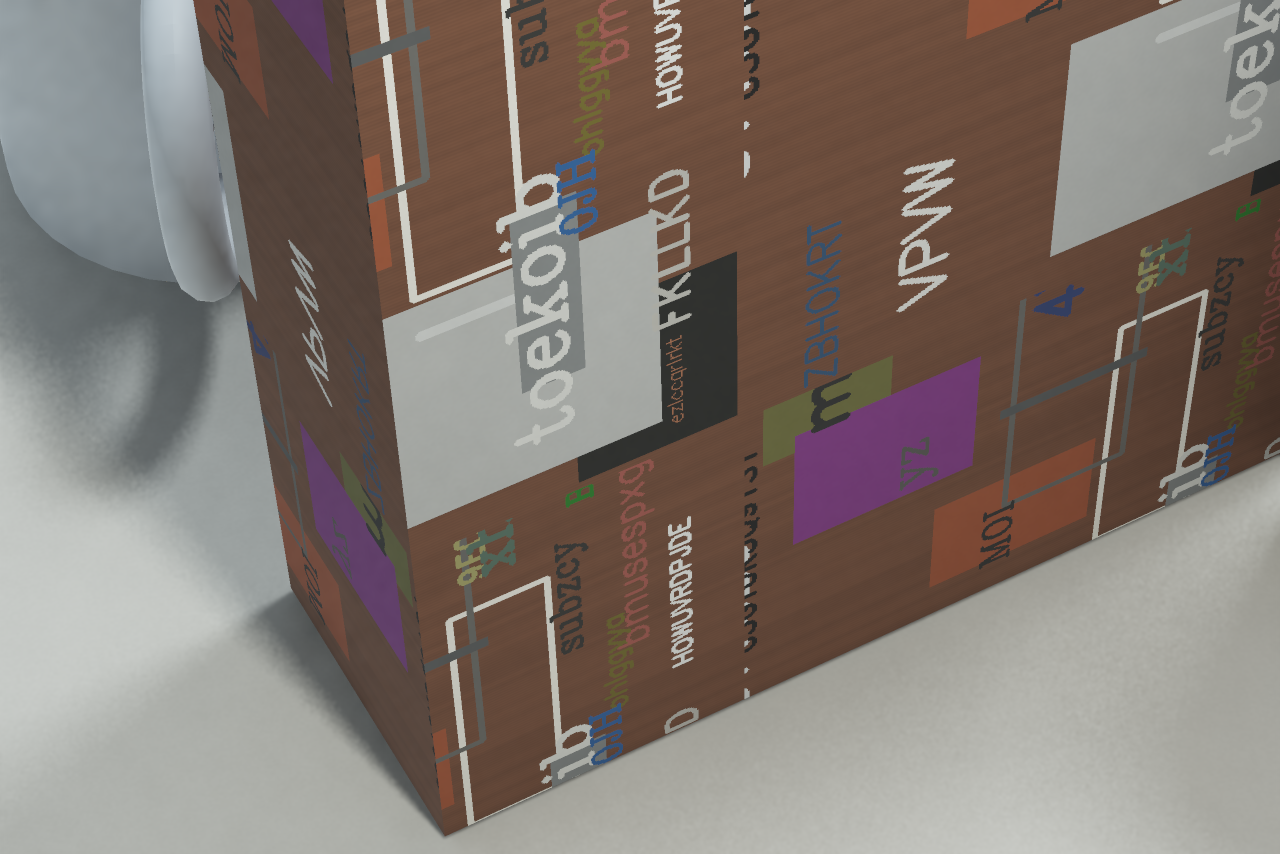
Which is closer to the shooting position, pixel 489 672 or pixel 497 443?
pixel 497 443

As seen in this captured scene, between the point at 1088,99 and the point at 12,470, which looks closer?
the point at 1088,99

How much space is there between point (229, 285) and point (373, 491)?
91 mm

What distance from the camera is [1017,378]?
18.12 inches

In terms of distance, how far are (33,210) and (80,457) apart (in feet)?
0.19

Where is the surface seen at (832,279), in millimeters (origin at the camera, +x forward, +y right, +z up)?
(424, 26, 20)

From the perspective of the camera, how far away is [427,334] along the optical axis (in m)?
0.39

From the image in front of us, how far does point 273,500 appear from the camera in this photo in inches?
20.11

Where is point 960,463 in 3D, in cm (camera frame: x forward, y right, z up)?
(46.8, 4.7, -0.5)

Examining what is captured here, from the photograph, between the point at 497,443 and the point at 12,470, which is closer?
the point at 497,443

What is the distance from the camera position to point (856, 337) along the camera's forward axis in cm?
43.5

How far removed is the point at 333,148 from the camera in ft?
1.23

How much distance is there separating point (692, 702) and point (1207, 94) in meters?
0.12

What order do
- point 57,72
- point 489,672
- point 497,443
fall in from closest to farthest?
point 497,443, point 489,672, point 57,72

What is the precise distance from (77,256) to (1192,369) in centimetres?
19.4

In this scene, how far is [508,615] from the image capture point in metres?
0.44

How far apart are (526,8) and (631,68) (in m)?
0.02

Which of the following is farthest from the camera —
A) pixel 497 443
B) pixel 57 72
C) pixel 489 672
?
pixel 57 72

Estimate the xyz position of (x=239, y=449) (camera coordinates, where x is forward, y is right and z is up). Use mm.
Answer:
(518, -65, -4)

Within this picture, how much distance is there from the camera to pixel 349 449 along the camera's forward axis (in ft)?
1.40

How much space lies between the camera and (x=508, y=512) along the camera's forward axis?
0.42 m

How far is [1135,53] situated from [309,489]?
0.434 feet

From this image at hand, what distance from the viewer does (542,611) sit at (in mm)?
440
